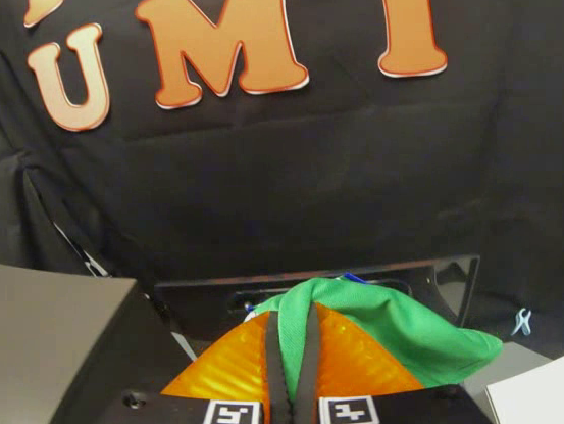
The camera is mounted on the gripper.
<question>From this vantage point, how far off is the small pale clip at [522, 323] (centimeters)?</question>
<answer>90.4 cm</answer>
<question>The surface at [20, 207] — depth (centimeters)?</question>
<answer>92.8 cm</answer>
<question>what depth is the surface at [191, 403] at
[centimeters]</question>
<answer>7.3 cm</answer>
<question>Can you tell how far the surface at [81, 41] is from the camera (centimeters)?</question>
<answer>70.6 cm</answer>
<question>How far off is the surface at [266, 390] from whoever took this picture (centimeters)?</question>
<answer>8.7 cm</answer>
